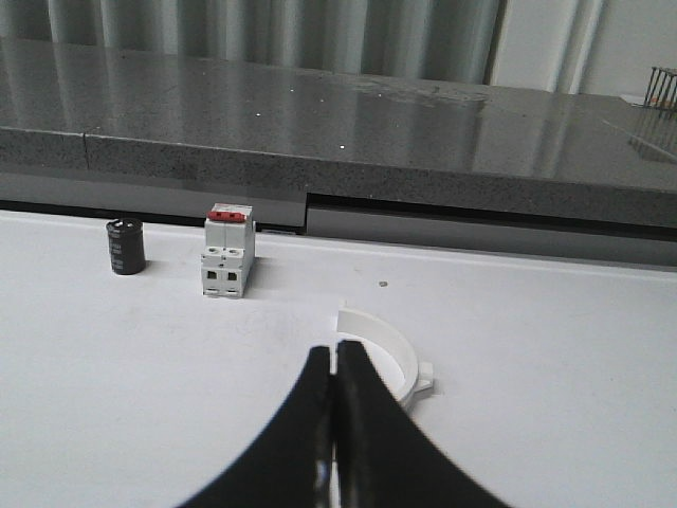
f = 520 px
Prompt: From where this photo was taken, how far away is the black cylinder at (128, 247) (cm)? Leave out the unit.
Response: 47.1

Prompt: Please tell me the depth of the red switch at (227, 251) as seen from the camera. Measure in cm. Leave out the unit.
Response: 45.7

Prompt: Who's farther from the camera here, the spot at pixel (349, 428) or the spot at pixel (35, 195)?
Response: spot at pixel (35, 195)

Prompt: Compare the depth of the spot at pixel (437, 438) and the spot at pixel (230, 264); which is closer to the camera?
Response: spot at pixel (437, 438)

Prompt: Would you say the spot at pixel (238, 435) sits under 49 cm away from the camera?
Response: Yep

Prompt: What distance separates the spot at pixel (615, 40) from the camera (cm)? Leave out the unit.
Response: 105.5

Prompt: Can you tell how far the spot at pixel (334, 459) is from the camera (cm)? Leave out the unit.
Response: 9.7

